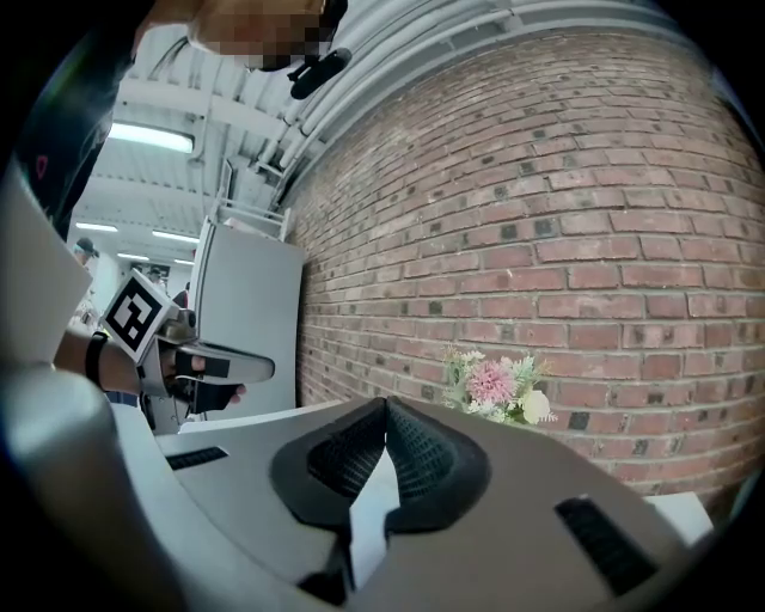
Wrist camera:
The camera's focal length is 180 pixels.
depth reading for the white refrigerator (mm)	765
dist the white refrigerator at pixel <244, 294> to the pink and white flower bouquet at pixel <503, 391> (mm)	1037
